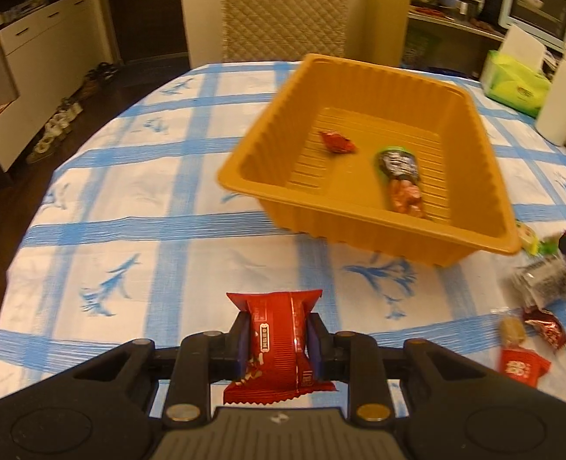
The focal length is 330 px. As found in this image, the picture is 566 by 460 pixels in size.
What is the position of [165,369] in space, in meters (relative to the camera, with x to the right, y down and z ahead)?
(-0.035, 0.042, 0.087)

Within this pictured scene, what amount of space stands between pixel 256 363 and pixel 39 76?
243.6cm

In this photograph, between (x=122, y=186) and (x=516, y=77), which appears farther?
(x=516, y=77)

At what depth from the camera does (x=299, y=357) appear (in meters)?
0.12

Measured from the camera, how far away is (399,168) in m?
0.29

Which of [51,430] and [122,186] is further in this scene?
[122,186]

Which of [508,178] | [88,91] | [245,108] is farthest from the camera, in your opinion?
[88,91]

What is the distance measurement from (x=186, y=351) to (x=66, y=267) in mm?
228

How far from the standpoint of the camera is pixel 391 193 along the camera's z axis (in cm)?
28.1

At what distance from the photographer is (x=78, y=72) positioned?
2.01 m

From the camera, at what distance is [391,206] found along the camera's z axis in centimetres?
28.8

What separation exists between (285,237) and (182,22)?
2.85 m

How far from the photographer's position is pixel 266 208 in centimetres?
24.3

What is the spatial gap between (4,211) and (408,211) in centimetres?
198.1

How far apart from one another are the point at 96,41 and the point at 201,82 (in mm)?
2692

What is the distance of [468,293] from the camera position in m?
0.23

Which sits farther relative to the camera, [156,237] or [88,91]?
[88,91]

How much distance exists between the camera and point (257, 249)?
25.7 centimetres

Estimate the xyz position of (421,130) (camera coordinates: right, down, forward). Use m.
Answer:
(0.177, -0.128, 0.378)

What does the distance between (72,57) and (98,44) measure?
0.45 meters

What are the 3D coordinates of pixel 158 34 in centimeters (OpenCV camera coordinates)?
(-110.5, -176.1, 237.5)

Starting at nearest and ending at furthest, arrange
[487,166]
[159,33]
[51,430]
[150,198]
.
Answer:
[51,430] → [487,166] → [150,198] → [159,33]

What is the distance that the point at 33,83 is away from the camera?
1507 mm
